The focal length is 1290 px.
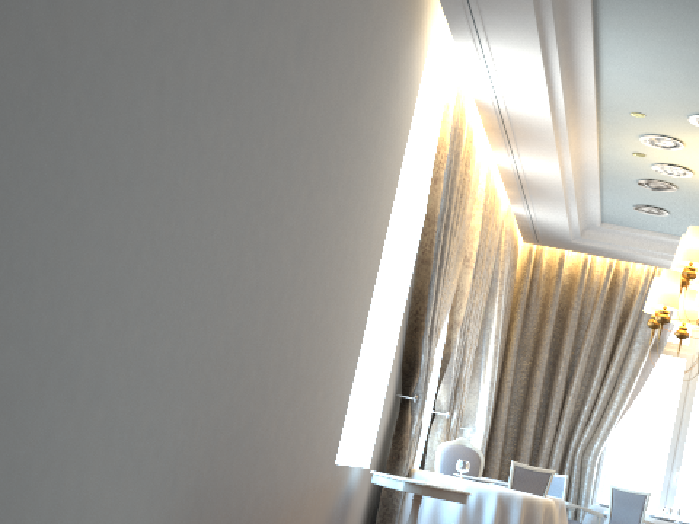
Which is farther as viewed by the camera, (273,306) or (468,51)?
(468,51)

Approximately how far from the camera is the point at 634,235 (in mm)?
16287

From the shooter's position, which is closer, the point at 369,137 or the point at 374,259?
the point at 369,137

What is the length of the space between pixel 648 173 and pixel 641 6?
4642 millimetres

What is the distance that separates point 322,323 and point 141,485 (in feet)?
9.16

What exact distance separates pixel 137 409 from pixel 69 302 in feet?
3.20

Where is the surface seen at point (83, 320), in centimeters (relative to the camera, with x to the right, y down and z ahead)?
(-99, 22, 487)

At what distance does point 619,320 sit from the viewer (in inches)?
670

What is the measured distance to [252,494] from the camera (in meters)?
7.56

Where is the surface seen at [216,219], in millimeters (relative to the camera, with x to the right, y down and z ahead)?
(-620, -200, 6067)

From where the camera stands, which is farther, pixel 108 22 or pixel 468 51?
pixel 468 51

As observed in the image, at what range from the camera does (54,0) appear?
4210mm

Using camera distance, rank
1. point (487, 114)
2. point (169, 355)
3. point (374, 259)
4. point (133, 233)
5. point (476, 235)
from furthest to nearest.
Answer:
point (476, 235), point (487, 114), point (374, 259), point (169, 355), point (133, 233)

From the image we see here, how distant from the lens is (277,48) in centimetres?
647

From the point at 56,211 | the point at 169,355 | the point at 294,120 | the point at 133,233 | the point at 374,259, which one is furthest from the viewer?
the point at 374,259

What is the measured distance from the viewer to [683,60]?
9784mm

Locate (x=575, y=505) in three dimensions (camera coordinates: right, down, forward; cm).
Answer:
(267, 288, 1509)

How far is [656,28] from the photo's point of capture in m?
9.26

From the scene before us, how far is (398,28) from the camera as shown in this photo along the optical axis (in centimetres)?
891

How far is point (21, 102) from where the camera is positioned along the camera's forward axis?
412cm

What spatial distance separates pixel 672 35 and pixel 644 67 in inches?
32.5

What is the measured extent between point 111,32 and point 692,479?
20.2 metres

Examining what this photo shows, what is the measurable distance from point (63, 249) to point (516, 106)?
7.09 metres
